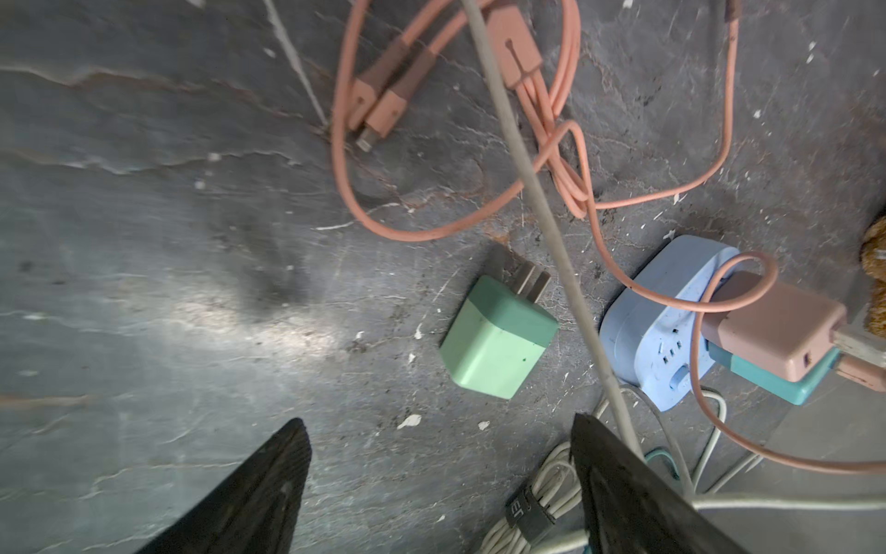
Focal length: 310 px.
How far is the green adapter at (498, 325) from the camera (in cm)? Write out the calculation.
Real span ≈ 4.5 cm
Endpoints: (462, 305), (544, 351)
Span in pixels = √((544 - 462)² + (351 - 305)²) = 94 px
Depth = focal length · real span / span in pixels = 310 · 4.5 / 94 = 14.8 cm
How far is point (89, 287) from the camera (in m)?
0.097
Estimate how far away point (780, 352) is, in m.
0.154
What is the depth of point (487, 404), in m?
0.190
